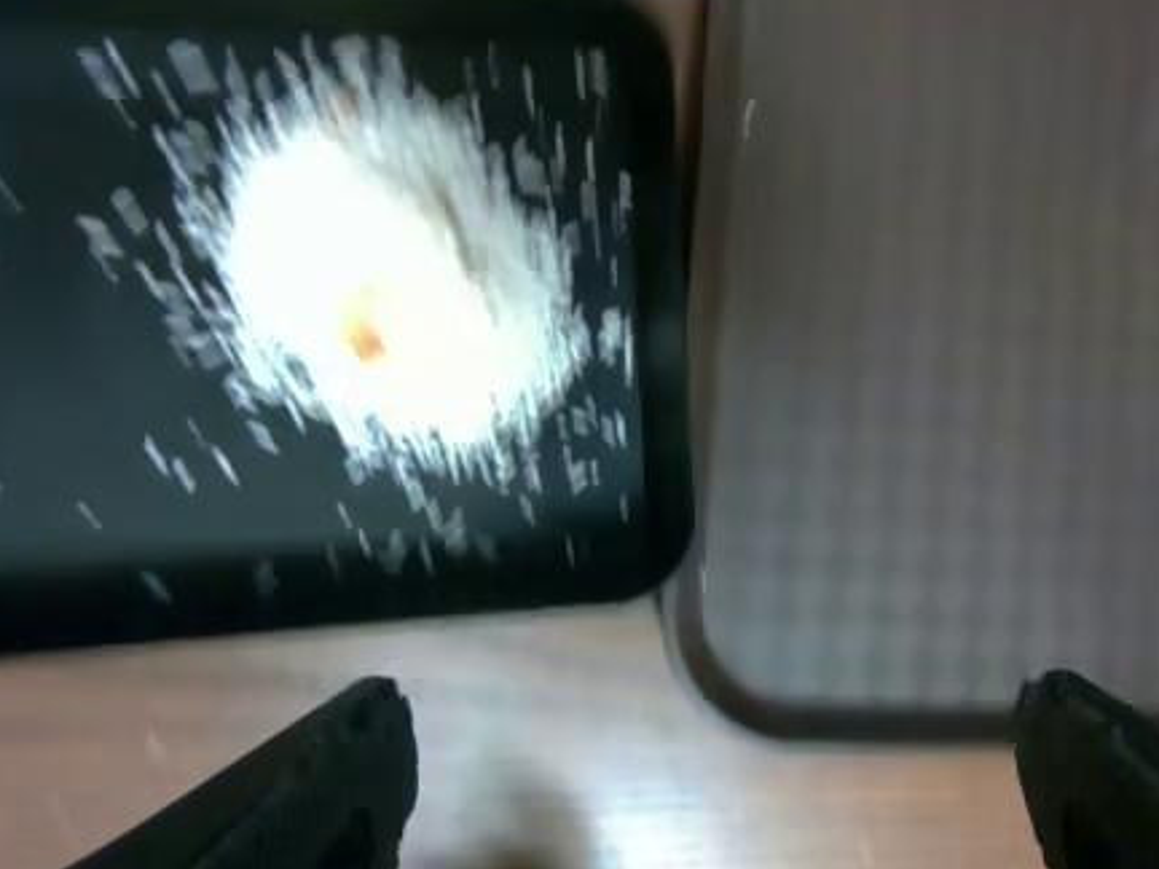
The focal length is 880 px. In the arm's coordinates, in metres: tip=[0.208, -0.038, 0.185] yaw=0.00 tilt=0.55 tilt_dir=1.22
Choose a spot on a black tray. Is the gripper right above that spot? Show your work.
Black tray: pixel (6, 492)
Where the gripper would land: (585, 546)
Offset right in the image ~ -0.168 m
Offset up in the image ~ 0.017 m
Image right, in the arm's axes = (cos(yaw), sin(yaw)) = (cos(0.00), sin(0.00)) = (1.000, 0.000)
Image up, in the arm's axes = (-sin(yaw), cos(yaw)) = (0.000, 1.000)
Move = offset right * image right + offset up * image up = -0.168 * (1.000, 0.000) + 0.017 * (0.000, 1.000) = (-0.168, 0.017) m
New position = tip + move = (0.208, -0.038) + (-0.168, 0.017) = (0.040, -0.021) m
Distance to move = sqrt((-0.168)**2 + 0.017**2) = 0.169 m
Lined up (within 0.02 m)? 0.169 >= 0.02, so no
